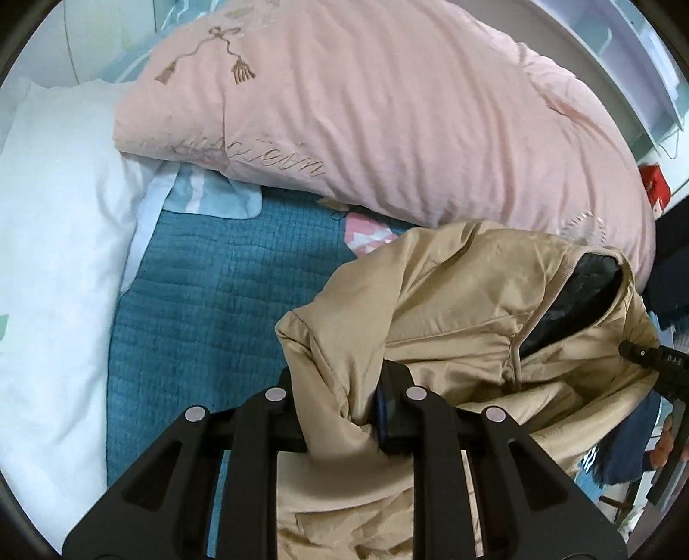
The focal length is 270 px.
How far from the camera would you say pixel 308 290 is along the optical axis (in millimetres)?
254

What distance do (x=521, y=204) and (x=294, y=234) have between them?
0.244m

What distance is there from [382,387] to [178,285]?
230mm

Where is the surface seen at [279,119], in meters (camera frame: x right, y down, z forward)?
(-0.050, -0.120, 0.167)

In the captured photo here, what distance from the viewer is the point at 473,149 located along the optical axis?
192mm

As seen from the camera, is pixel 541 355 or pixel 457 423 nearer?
pixel 457 423

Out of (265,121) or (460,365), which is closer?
(460,365)

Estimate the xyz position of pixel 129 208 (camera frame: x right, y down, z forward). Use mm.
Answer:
(-223, -72, 195)

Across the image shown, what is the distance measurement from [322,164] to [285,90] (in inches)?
2.76

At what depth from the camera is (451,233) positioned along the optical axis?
0.448ft

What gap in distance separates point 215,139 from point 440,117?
18.5 centimetres

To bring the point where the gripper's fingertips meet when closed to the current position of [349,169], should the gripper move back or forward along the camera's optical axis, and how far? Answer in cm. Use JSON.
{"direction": "forward", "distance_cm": 7.5}

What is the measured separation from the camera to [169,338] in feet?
0.667

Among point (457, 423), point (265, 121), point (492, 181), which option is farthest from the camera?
point (492, 181)

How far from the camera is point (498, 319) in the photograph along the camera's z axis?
126 mm

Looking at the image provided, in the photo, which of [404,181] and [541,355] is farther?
[404,181]

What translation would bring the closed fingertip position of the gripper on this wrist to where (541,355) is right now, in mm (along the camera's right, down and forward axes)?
(132, 17, 5)

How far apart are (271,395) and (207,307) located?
0.185m

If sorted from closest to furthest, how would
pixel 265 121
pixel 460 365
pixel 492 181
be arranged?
pixel 460 365 → pixel 265 121 → pixel 492 181

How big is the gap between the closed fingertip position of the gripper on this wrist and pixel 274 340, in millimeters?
121

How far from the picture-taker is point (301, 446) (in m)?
0.064

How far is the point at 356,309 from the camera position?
0.099 metres

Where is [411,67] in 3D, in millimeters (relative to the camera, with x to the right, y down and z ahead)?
(54, -174, 160)

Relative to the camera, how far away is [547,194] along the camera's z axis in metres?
0.213

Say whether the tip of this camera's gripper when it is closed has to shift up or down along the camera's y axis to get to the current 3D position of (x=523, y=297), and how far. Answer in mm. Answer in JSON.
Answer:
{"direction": "up", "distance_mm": 24}

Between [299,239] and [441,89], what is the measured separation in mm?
203

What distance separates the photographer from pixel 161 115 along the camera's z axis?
0.145 m
